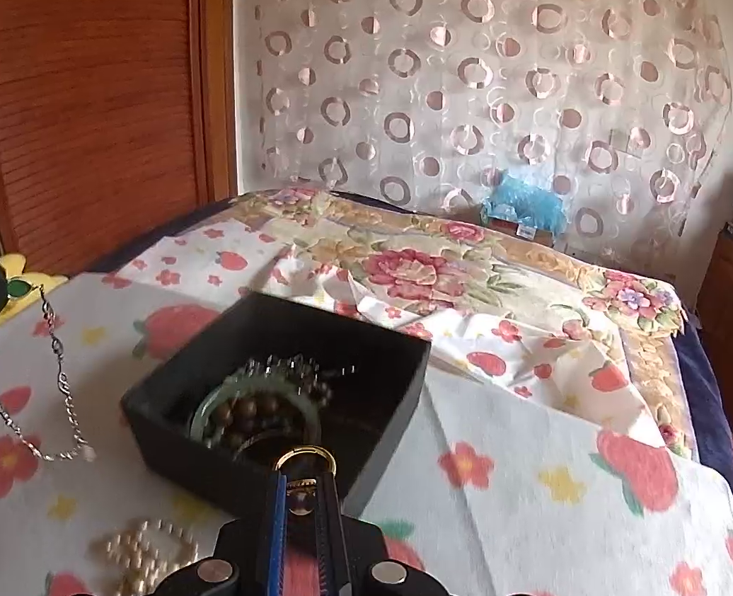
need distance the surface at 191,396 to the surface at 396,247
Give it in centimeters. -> About 103 cm, straight-line.
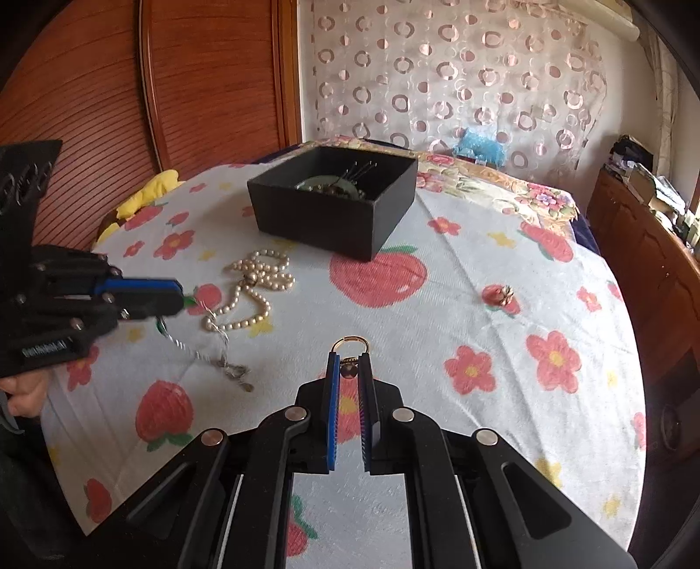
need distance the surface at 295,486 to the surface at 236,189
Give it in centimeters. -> About 37 cm, straight-line.
